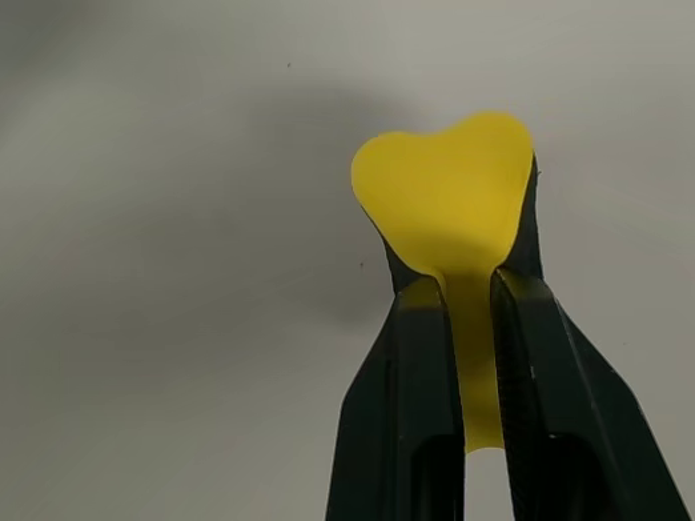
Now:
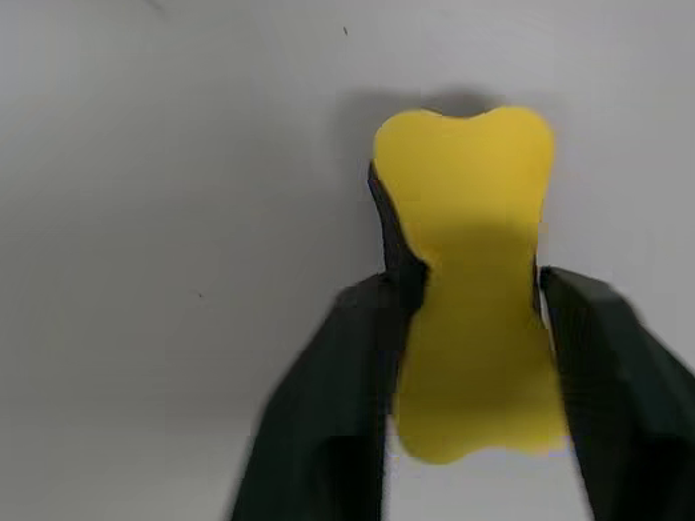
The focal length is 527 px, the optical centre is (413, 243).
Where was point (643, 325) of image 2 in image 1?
on the gripper
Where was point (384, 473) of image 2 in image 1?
on the gripper
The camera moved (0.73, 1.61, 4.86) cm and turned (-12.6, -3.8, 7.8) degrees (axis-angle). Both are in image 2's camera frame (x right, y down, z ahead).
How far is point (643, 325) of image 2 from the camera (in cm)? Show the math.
Same point in image 1: it moves with the camera, so can't triangulate
Estimated depth ≈ 7.5 cm
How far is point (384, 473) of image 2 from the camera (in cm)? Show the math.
Same point in image 1: it moves with the camera, so can't triangulate
Estimated depth ≈ 6.9 cm
